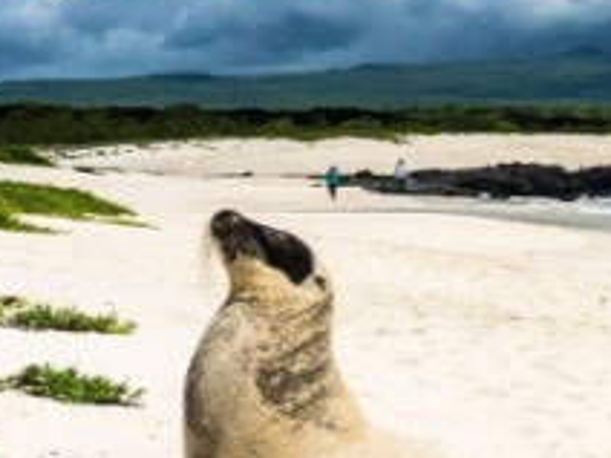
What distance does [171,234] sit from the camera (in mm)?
26999

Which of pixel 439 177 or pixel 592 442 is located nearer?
pixel 592 442

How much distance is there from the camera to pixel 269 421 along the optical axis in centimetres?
596

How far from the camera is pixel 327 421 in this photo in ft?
19.9

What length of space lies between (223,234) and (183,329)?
822cm

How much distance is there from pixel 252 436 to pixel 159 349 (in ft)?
21.8

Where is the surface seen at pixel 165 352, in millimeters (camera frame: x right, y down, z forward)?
(-1103, 1006, 12411)

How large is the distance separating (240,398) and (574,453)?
4.13 meters

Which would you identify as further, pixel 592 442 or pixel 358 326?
pixel 358 326

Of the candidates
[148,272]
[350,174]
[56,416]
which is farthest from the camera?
[350,174]

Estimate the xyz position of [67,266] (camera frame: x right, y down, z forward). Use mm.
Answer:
(-2879, 462, 19160)

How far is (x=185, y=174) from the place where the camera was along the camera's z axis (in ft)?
216

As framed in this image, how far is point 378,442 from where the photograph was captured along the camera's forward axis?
6.39 metres

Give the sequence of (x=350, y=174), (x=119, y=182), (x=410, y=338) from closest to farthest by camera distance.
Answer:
(x=410, y=338) < (x=119, y=182) < (x=350, y=174)

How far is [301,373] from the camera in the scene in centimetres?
598

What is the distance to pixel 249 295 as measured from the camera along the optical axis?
235 inches

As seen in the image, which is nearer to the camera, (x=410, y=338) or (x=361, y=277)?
(x=410, y=338)

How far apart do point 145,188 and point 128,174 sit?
11519 millimetres

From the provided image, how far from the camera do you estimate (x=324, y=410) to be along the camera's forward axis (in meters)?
6.05

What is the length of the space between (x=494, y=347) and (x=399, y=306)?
11.3ft

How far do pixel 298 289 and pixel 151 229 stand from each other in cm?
2223

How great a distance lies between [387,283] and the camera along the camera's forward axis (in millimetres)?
20375

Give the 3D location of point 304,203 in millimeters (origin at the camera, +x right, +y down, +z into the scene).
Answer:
(1, -825, 47673)
